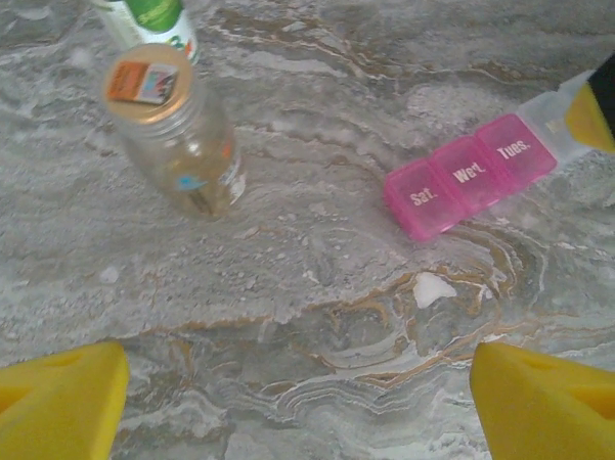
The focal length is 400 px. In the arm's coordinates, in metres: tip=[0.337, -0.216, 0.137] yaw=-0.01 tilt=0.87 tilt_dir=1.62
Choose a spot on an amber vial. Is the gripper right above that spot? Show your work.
Amber vial: pixel (180, 143)
Going straight down, the gripper lands at: (315, 382)
Gap right in the image ≈ -0.052 m
Gap up in the image ≈ 0.091 m
Image right, in the arm's axes = (cos(yaw), sin(yaw)) = (cos(-0.01), sin(-0.01)) = (1.000, -0.010)
Image up, in the arm's axes = (-sin(yaw), cos(yaw)) = (0.010, 1.000)
Move = gap right × image right + gap up × image up = -0.052 × (1.000, -0.010) + 0.091 × (0.010, 1.000) = (-0.051, 0.092) m
Target = tip + move = (0.337, -0.216) + (-0.051, 0.092) = (0.286, -0.124) m
Distance to move = √((-0.051)² + 0.092²) = 0.105 m
Lined up (within 0.02 m)? 0.105 ≥ 0.02, so no
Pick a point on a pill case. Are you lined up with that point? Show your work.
Pill case: pixel (471, 174)
Going straight down, the gripper lands at: (315, 382)
Gap right in the image ≈ 0.085 m
Gap up in the image ≈ 0.101 m
Image right, in the arm's axes = (cos(yaw), sin(yaw)) = (cos(-0.01), sin(-0.01)) = (1.000, -0.010)
Image up, in the arm's axes = (-sin(yaw), cos(yaw)) = (0.010, 1.000)
Move = gap right × image right + gap up × image up = 0.085 × (1.000, -0.010) + 0.101 × (0.010, 1.000) = (0.086, 0.100) m
Target = tip + move = (0.337, -0.216) + (0.086, 0.100) = (0.423, -0.116) m
Distance to move = √(0.086² + 0.100²) = 0.132 m
Lined up (within 0.02 m)? 0.132 ≥ 0.02, so no
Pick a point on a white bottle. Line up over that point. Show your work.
White bottle: pixel (139, 4)
Going straight down, the gripper lands at: (315, 382)
Gap right in the image ≈ -0.090 m
Gap up in the image ≈ 0.190 m
Image right, in the arm's axes = (cos(yaw), sin(yaw)) = (cos(-0.01), sin(-0.01)) = (1.000, -0.010)
Image up, in the arm's axes = (-sin(yaw), cos(yaw)) = (0.010, 1.000)
Move = gap right × image right + gap up × image up = -0.090 × (1.000, -0.010) + 0.190 × (0.010, 1.000) = (-0.088, 0.191) m
Target = tip + move = (0.337, -0.216) + (-0.088, 0.191) = (0.249, -0.025) m
Distance to move = √((-0.088)² + 0.191²) = 0.210 m
Lined up already (within 0.02 m)? 0.210 ≥ 0.02, so no
